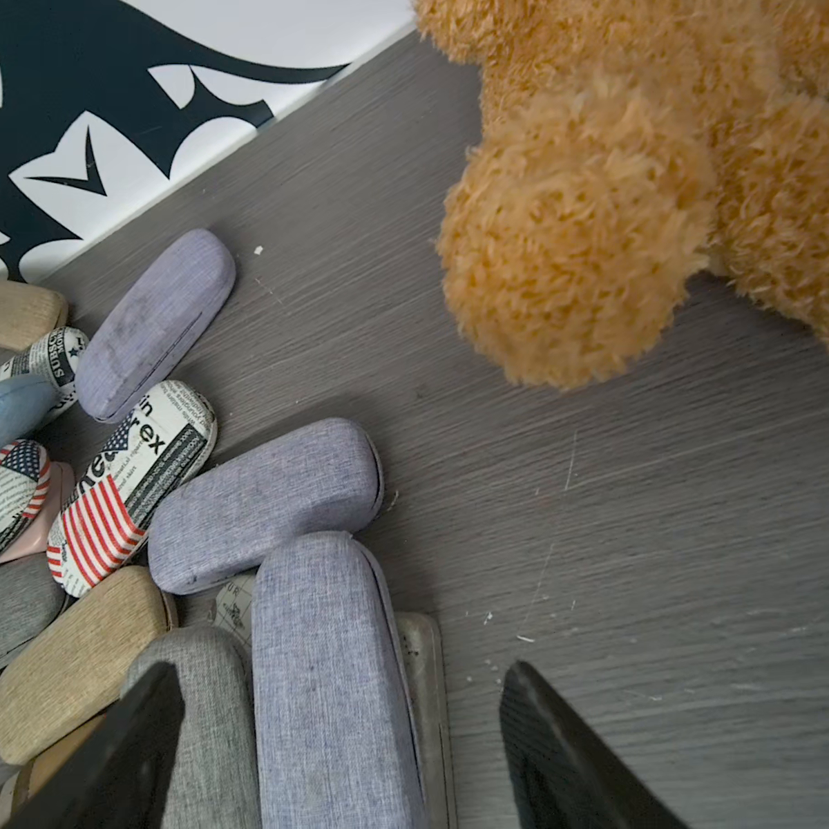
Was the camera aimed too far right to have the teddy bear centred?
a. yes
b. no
b.
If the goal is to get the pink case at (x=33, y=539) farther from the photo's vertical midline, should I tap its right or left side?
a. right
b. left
a.
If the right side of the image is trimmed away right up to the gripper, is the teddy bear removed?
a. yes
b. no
a.
